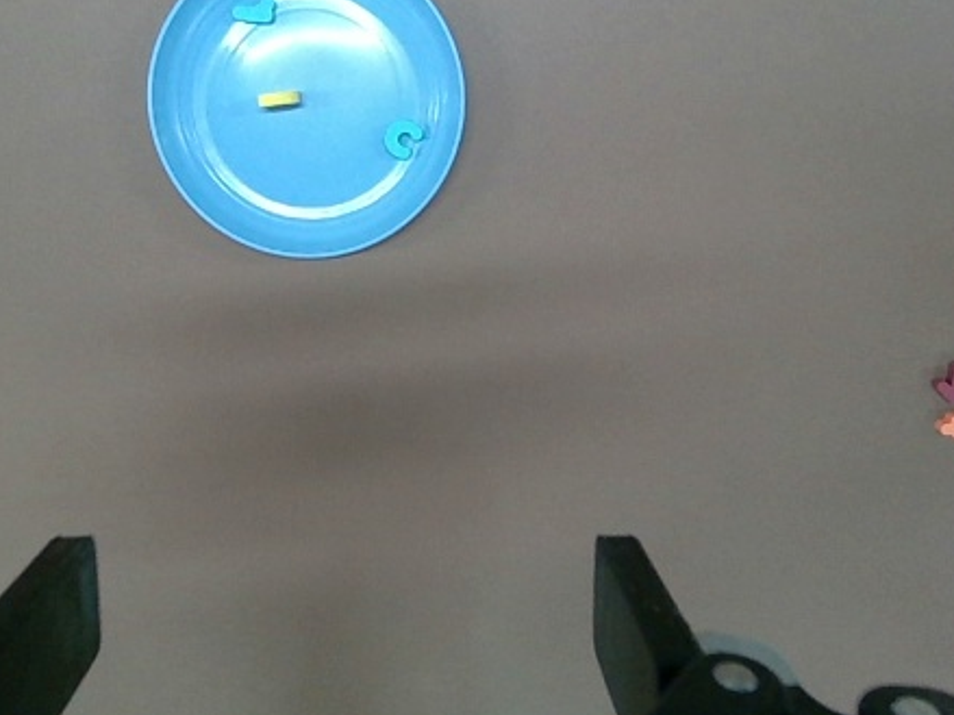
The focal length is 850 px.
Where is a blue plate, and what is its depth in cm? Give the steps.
Location: (307, 94)
Edge pixels: (148, 97), (466, 97)
Size in pixels = 466 - 148 = 318 px
Actual size ≈ 19.7 cm
Distance = focal length * actual size / size in pixels = 850 * 19.7 / 318 = 52.7 cm
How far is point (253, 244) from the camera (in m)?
0.540
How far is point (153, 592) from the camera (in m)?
0.597
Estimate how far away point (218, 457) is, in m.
0.582
